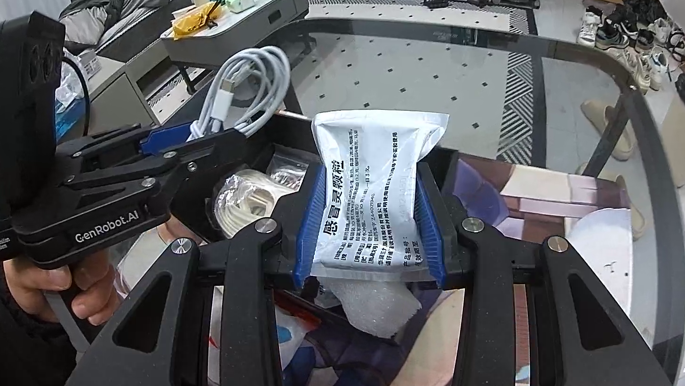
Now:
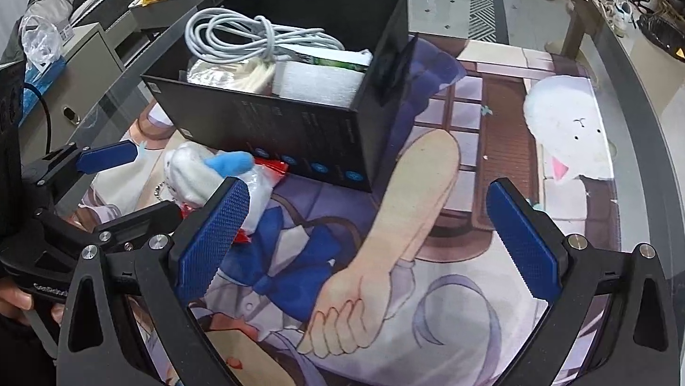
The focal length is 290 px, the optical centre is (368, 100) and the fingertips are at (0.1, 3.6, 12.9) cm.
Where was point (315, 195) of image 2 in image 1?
[345, 343]
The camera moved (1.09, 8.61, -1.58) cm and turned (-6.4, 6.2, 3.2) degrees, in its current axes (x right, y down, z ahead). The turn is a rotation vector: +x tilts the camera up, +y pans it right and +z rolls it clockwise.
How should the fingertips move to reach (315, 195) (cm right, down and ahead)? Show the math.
In image 1: (345, 343)
Lens distortion: too large to triangulate
Depth ≈ 17.4 cm
Right of the camera ≈ -3.4 cm
Down from the camera ≈ 6.0 cm
From the fingertips = (right, down, depth) − fingertips = (-3.4, 6.0, 17.4) − (0.1, 3.6, 12.9) = (-3.5, 2.4, 4.5) cm
Between the fingers? no
